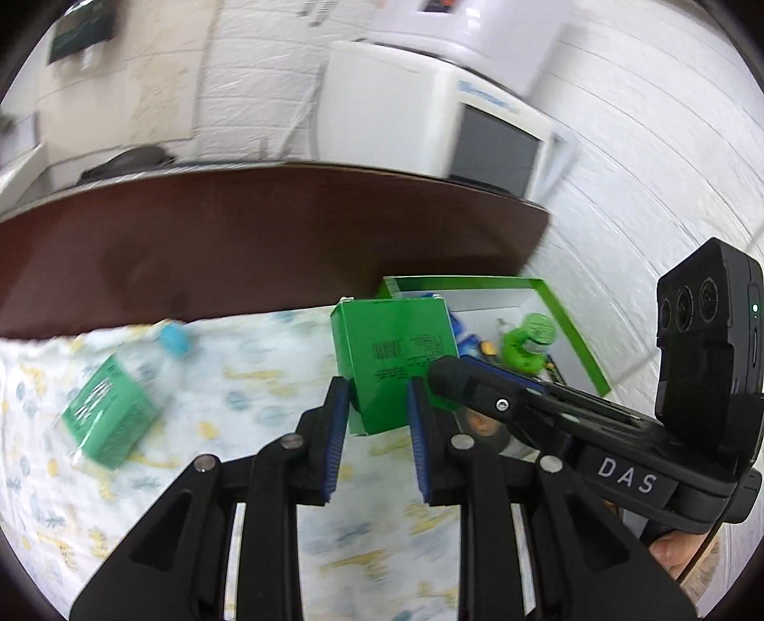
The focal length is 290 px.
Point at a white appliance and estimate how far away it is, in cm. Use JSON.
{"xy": [391, 108], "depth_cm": 27.9}
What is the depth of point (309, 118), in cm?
55.5
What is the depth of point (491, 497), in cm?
5.4
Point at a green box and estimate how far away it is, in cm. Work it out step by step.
Location: (386, 341)
Edges: (388, 299), (407, 423)
Span in the image = sqrt((407 - 388)^2 + (423 - 299)^2) = 125 px
Actual span ≈ 5.6 cm
Depth = focal length * actual span / span in the image = 290 * 5.6 / 125 = 13.0 cm
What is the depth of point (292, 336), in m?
0.279
